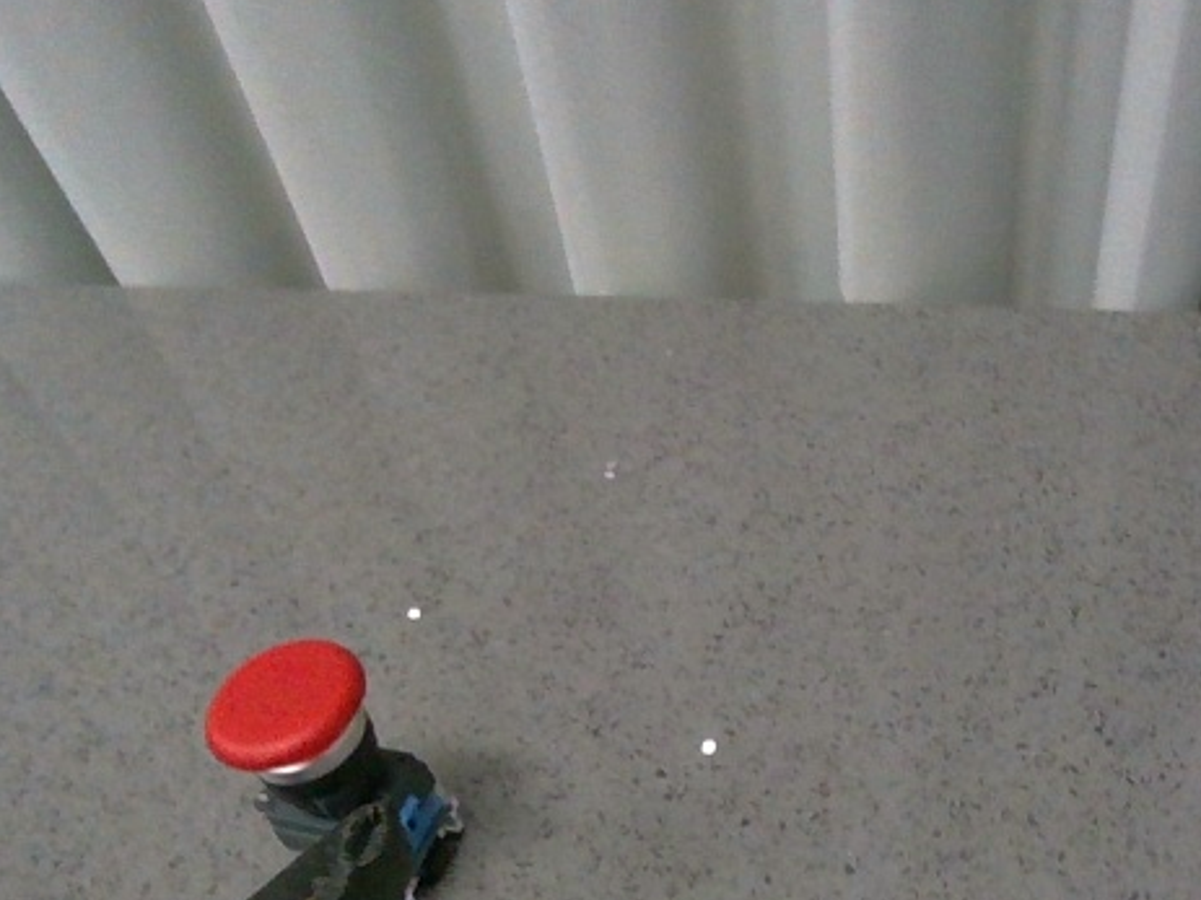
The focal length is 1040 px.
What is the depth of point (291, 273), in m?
0.62
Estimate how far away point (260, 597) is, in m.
0.40
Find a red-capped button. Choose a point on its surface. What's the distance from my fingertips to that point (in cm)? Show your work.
Where the fingertips would meet: pixel (785, 830), depth ~ 10.0 cm
Red-capped button: pixel (291, 701), depth ~ 24.4 cm
Forward = object depth - fingertip depth = 24.4 - 10.0 = 14.4 cm
Right of the fingertips ~ -10.5 cm
Down from the fingertips ~ 0.2 cm
Distance = sqrt(forward**2 + right**2 + down**2) = sqrt(14.4**2 + (-10.5)**2 + 0.2**2) = 17.8 cm
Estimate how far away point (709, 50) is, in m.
0.47
